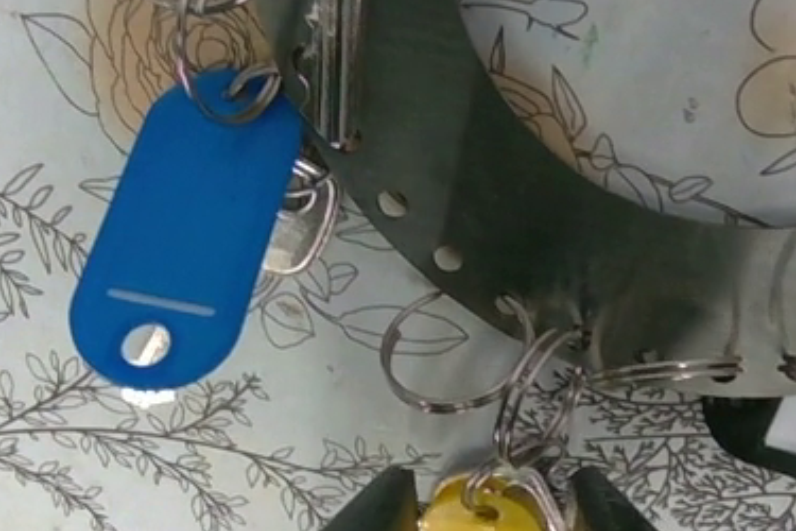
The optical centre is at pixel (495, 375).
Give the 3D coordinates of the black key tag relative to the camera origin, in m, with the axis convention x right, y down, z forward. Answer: (0.048, 0.009, 0.146)
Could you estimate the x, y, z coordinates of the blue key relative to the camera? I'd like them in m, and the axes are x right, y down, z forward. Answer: (-0.041, -0.013, 0.117)
